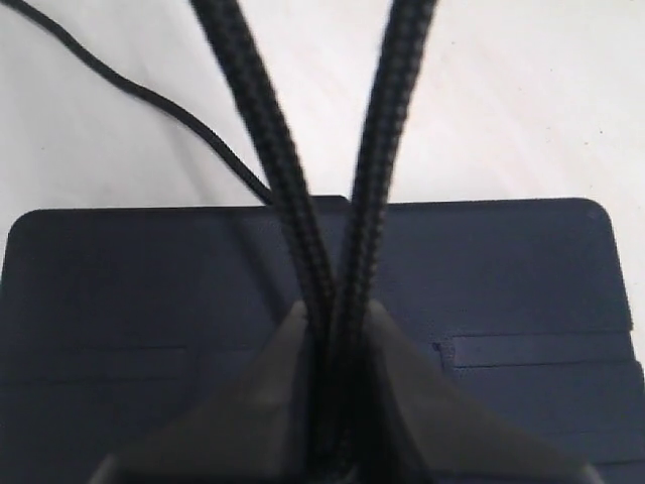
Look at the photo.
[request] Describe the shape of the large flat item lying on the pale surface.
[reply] It is a wide rectangle with rounded corners.
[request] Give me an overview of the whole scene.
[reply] A dark, flat item lies on a pale surface, with a thin black cable running to its top edge from the upper left. Two dark, ridged gripper fingers reach down from the top of the view and come together in front of it, with blurry grey parts near the bottom.
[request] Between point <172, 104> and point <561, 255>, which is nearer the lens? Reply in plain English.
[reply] Weighing point <561, 255> against point <172, 104> for camera distance, the nearer is point <561, 255>.
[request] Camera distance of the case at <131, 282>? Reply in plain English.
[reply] Seen from the camera, the case at <131, 282> lies at a depth of 174 mm.
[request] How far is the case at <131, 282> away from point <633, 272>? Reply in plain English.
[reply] Between the case at <131, 282> and point <633, 272>, the distance is 269 mm.
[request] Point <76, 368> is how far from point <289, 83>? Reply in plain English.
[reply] Point <289, 83> and point <76, 368> sit about 205 mm from each other.
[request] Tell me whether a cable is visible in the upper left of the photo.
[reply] Yes, a black cable.
